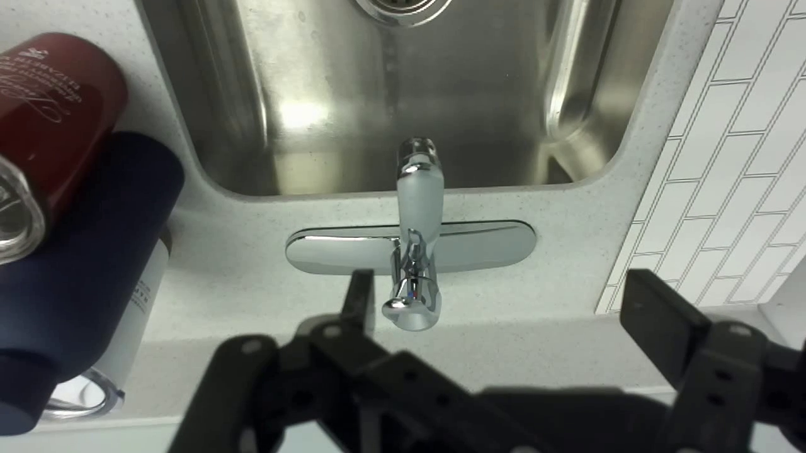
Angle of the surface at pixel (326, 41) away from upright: 87°
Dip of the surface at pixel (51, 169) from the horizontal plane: 86°
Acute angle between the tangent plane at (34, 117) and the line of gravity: 5°
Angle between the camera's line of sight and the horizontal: 48°
